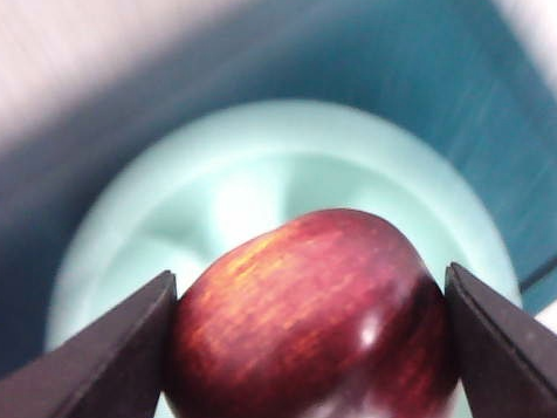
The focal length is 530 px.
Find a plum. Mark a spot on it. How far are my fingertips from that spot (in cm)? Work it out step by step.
Where the fingertips would meet: pixel (317, 282), depth: about 12.3 cm
Plum: pixel (315, 323), depth: about 9.4 cm
Ahead = object depth - fingertip depth = 9.4 - 12.3 = -2.9 cm
Right of the fingertips: about -0.1 cm
Down from the fingertips: about 0.0 cm
Total distance = sqrt(ahead^2 + right^2 + down^2) = sqrt((-2.9)^2 + (-0.1)^2 + 0.0^2) = 2.9 cm
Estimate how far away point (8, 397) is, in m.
0.074
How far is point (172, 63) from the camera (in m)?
0.199
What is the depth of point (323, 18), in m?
0.205
